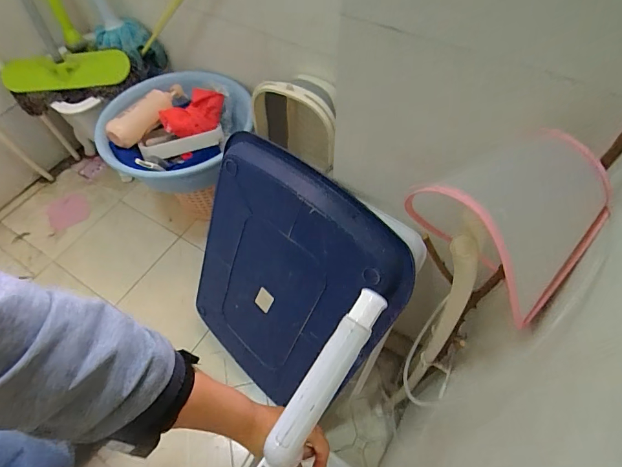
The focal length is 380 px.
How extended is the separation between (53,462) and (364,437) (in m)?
0.73

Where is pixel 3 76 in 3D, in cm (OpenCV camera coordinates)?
(-118.0, -60.2, 145.7)

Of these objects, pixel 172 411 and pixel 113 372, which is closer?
pixel 113 372

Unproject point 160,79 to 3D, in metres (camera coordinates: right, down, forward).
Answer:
(-0.584, -0.594, 1.468)

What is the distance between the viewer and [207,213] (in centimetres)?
148.6

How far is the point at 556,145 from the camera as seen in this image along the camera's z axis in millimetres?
429

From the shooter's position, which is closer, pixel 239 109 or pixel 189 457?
pixel 189 457

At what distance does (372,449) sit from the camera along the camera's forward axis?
1011 mm

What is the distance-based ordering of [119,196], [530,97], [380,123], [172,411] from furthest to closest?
1. [119,196]
2. [380,123]
3. [530,97]
4. [172,411]

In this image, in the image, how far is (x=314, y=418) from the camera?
10.61 inches

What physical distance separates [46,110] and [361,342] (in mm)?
1804

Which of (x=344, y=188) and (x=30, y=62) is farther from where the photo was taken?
(x=30, y=62)

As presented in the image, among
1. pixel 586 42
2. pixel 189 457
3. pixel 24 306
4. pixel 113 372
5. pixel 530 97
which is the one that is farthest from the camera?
pixel 189 457

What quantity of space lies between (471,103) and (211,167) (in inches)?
28.46

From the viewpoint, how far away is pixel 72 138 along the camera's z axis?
1798 millimetres

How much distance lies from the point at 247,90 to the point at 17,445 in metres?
1.09

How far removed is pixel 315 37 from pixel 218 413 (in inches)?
44.90

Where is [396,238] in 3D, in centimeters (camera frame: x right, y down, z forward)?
(16.0, 0.9, 71.1)

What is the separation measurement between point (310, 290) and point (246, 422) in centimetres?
43.8

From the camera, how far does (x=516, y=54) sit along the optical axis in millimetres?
435

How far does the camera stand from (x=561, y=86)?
0.44 meters

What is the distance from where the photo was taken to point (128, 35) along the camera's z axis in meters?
1.56

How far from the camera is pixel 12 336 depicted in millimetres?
240
